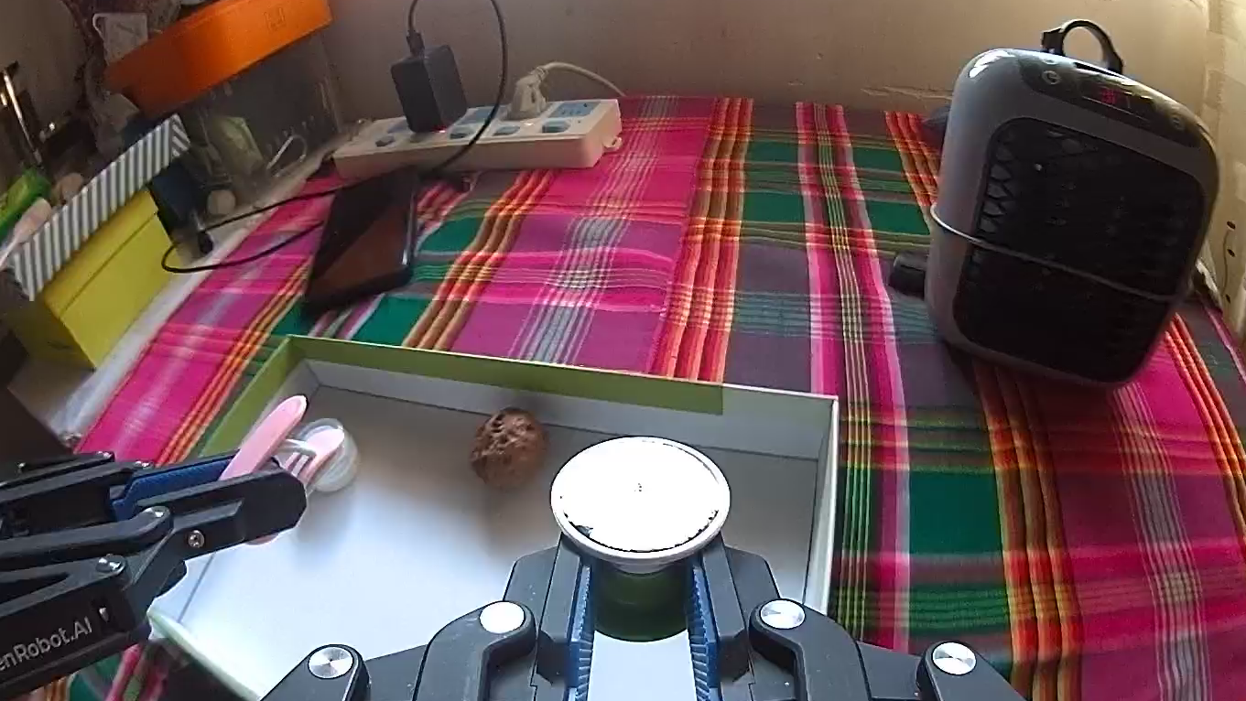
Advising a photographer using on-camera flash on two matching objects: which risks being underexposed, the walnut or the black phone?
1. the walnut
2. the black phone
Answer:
2
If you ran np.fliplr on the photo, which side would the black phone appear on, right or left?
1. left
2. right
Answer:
2
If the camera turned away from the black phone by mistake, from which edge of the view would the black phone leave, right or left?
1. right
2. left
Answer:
2
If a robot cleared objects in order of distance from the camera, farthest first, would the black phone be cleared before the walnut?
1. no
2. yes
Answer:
2
